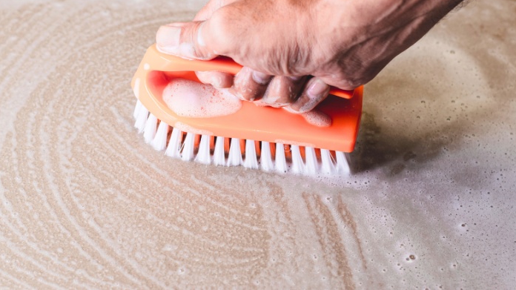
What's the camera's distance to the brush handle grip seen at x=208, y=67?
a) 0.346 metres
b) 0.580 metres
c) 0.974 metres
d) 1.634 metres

b

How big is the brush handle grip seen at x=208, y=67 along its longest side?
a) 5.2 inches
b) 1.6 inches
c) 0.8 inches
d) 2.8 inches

a

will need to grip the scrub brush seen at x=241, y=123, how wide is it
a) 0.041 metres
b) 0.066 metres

b

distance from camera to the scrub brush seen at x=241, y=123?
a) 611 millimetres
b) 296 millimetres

a

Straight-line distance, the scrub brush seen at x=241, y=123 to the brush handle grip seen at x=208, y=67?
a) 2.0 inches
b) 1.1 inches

a

